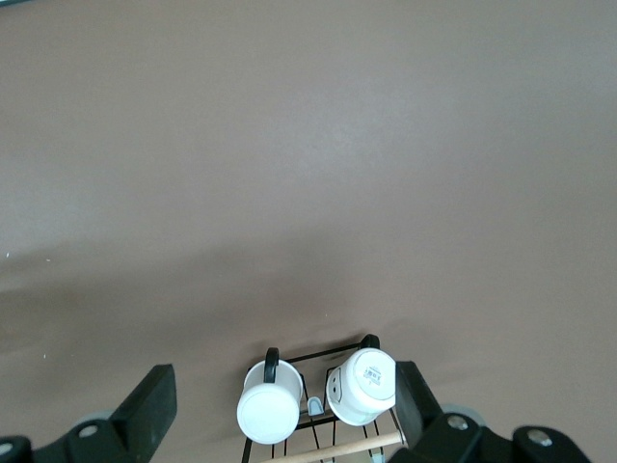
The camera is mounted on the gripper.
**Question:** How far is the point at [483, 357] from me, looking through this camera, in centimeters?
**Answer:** 67.0 centimeters from the camera.

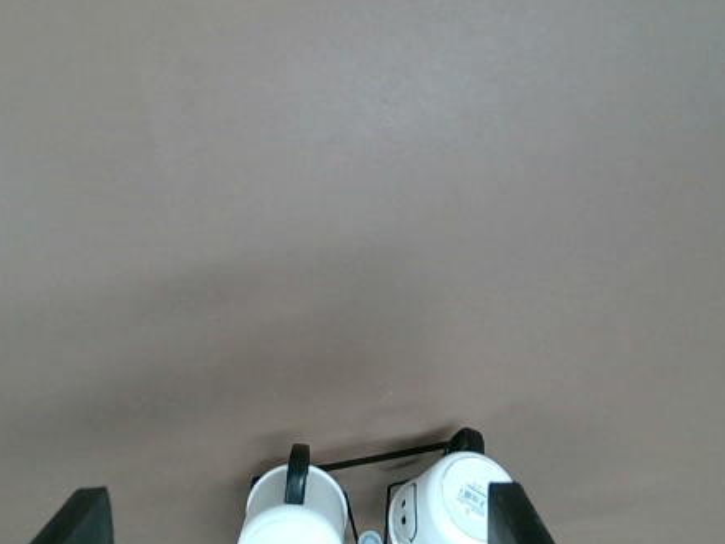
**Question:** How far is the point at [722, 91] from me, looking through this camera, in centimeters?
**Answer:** 60.9 centimeters from the camera.

